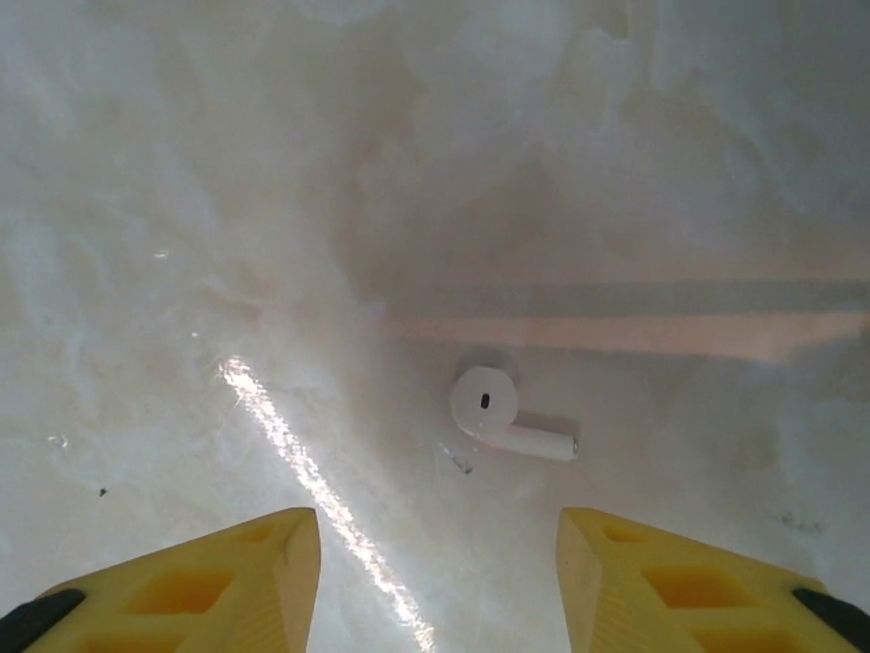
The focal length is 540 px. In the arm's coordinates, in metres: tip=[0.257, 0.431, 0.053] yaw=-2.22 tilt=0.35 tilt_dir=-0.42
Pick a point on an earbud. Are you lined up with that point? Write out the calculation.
Earbud: at (484, 404)
Spot straight below the gripper: (450, 455)
Error right in the image: about 0.008 m
Error up in the image: about 0.012 m
Image right, in the arm's axes = (cos(yaw), sin(yaw)) = (cos(-2.22), sin(-2.22)) = (-0.605, -0.797)
Image up, in the arm's axes = (-sin(yaw), cos(yaw)) = (0.797, -0.605)
Move = error right * image right + error up * image up = 0.008 * (-0.605, -0.797) + 0.012 * (0.797, -0.605) = (0.005, -0.014) m
Target = tip + move = (0.257, 0.431) + (0.005, -0.014) = (0.262, 0.417) m
Length of the move = sqrt(0.005^2 + (-0.014)^2) = 0.015 m
Lined up (within 0.02 m)? 0.015 < 0.02, so yes
